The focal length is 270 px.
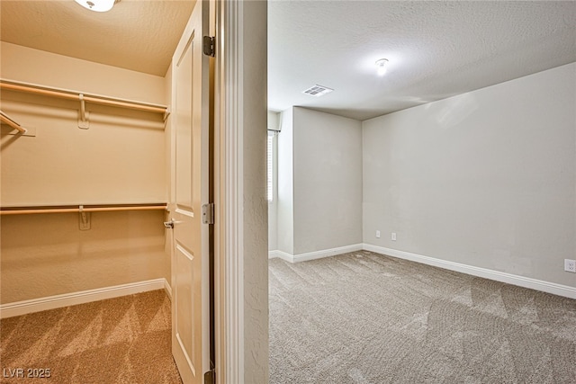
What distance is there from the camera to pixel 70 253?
2557mm

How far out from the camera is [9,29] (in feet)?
6.88

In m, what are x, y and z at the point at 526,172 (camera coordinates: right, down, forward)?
(2.69, -0.22, 3.00)

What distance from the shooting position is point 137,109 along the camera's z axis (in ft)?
9.03

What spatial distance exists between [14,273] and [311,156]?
143 inches

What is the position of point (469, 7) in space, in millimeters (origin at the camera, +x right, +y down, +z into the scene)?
(1289, -1312, 1892)

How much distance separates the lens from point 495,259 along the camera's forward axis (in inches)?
127

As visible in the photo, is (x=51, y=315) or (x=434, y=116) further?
(x=434, y=116)

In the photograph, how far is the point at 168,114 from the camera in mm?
2691

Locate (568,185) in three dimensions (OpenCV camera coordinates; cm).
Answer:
(288, -6, 274)

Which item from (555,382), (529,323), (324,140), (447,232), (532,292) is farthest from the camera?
(324,140)

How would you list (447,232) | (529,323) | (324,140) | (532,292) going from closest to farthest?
(529,323)
(532,292)
(447,232)
(324,140)

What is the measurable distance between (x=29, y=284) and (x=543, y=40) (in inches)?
196

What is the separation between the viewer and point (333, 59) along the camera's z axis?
8.60 feet

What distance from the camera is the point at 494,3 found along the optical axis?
72.8 inches

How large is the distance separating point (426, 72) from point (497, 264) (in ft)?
7.96

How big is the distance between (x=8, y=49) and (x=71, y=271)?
2039 millimetres

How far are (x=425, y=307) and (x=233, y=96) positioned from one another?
2.54 meters

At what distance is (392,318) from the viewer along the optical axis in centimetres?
228

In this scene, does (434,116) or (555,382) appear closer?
(555,382)

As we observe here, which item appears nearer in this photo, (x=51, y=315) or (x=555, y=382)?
(x=555, y=382)

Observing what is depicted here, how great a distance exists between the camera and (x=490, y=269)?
326 centimetres

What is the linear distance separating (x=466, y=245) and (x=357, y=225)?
171 centimetres
